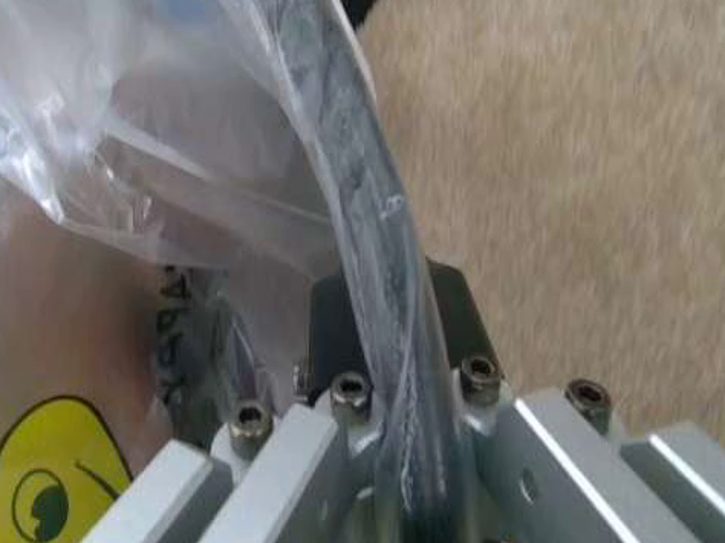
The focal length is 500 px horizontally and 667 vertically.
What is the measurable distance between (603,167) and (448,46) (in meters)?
0.161

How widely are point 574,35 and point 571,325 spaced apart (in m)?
0.177

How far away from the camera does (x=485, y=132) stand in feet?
1.403

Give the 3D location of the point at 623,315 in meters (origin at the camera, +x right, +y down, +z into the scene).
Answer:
(0.177, 0.023, 0.354)

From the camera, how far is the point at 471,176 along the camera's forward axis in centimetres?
42.6

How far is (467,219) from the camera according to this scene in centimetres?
42.1

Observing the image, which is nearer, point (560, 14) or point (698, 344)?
point (698, 344)

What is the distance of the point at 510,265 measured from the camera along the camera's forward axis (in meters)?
0.396

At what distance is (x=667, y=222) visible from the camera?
0.352 meters

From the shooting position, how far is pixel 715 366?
1.062 ft

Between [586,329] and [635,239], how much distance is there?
57 mm

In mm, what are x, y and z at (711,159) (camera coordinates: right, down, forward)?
(232, -56, 346)

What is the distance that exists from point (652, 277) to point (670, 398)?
0.060 metres

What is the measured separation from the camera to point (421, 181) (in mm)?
447

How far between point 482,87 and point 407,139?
73 mm

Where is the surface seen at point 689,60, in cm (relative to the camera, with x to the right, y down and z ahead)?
(23.0, -11.2, 36.5)

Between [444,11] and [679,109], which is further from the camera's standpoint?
[444,11]

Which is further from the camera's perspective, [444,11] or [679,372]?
[444,11]

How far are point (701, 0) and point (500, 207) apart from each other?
0.174 metres

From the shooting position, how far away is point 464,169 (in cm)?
43.0

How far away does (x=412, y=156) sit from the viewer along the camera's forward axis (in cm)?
45.6
